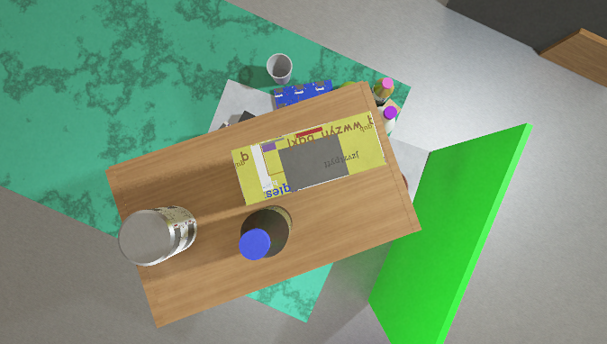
Operator: camera to the box at (308, 158) distance pls
A. 858 mm
B. 1771 mm
C. 416 mm
Robot: C
Operator: what depth is the bottle at (382, 90) at
A. 5438 mm
B. 3128 mm
C. 1035 mm
D. 1800 mm
Robot: C
Operator: If I'm looking through this camera, how far away is the cup at (279, 67)?
A. 1154 mm
B. 1877 mm
C. 709 mm
Robot: A
